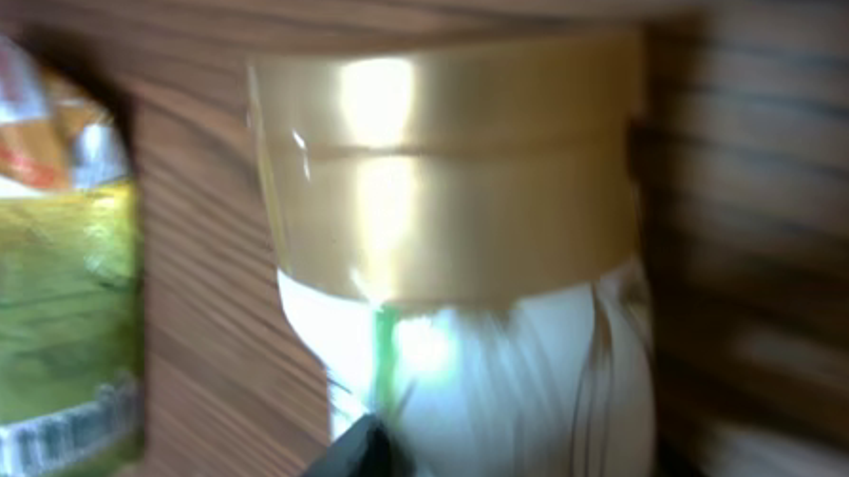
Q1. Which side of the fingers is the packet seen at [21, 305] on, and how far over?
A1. 0.122 meters left

